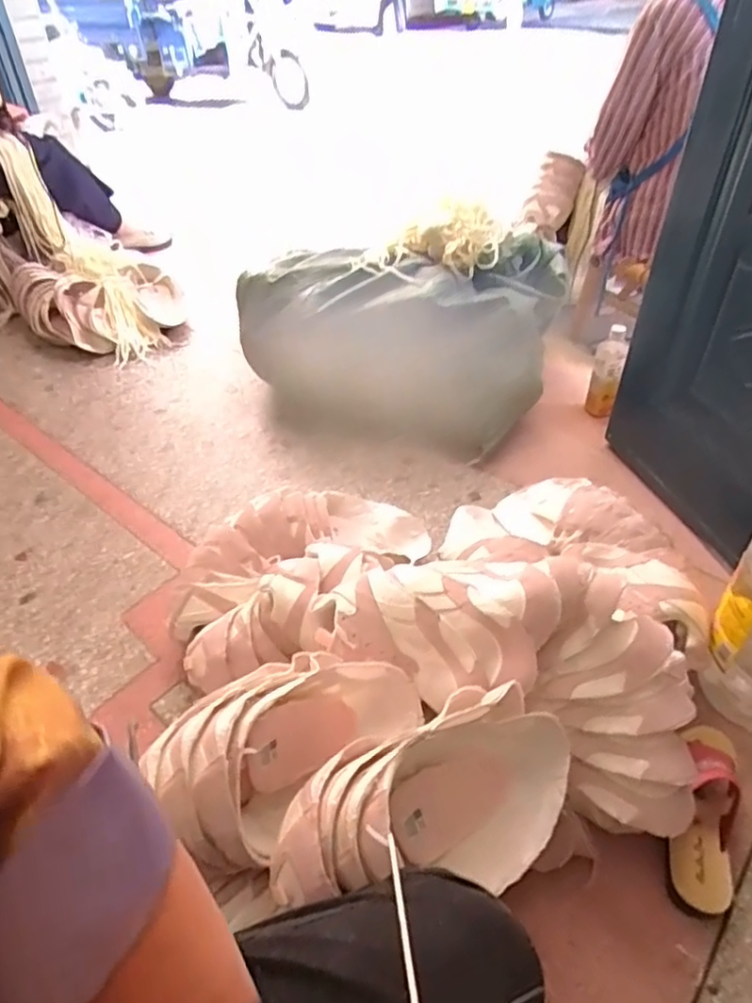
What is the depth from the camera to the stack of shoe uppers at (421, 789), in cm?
58.4
